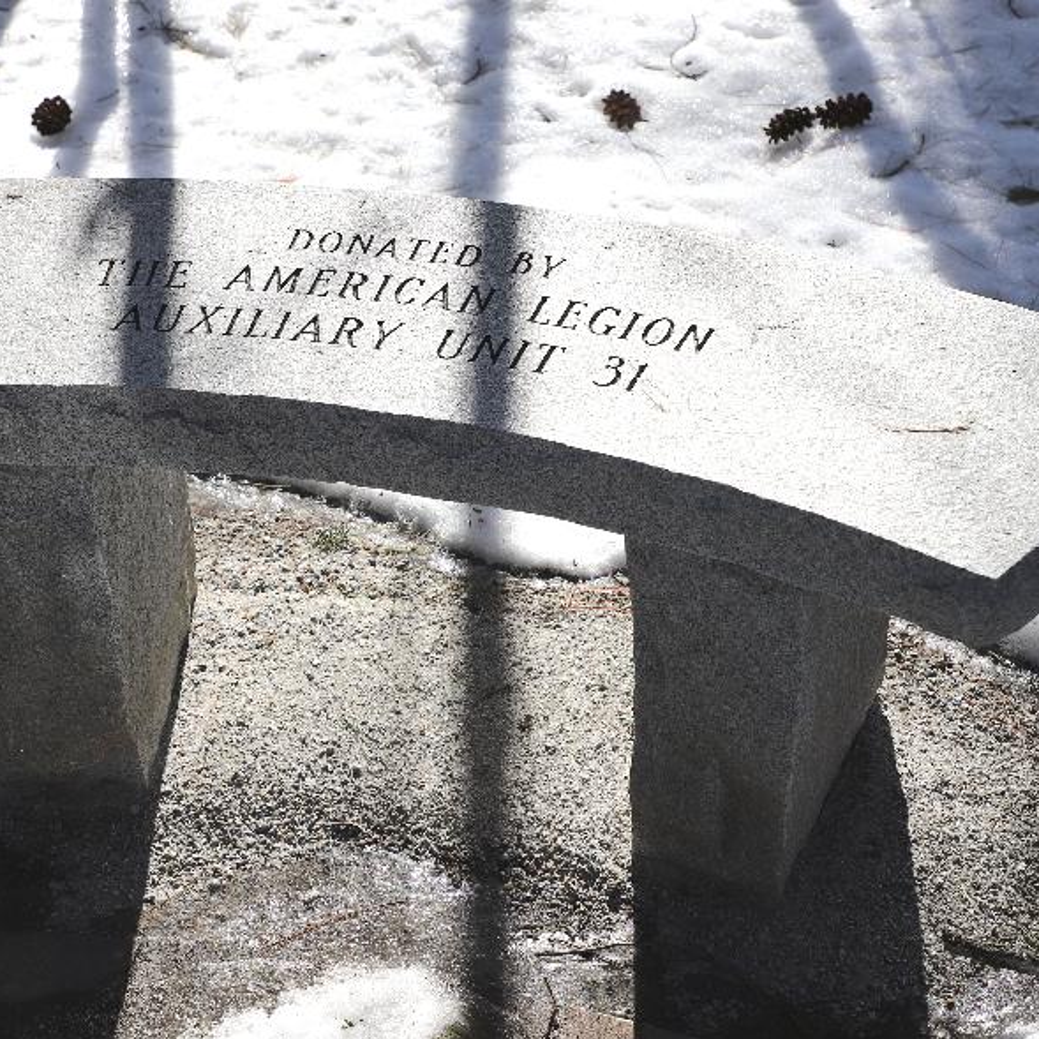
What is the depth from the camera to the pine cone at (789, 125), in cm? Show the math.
Opposite edges: (765, 135), (813, 112)
Physical size across the line of sight ≈ 14.4 cm
Size in pixels = √((813 − 765)² + (135 − 112)²) = 53 px
Focal length ≈ 1760 px
Distance = focal length × physical size ÷ size in pixels = 1760 × 14.4 ÷ 53 = 478.2 cm
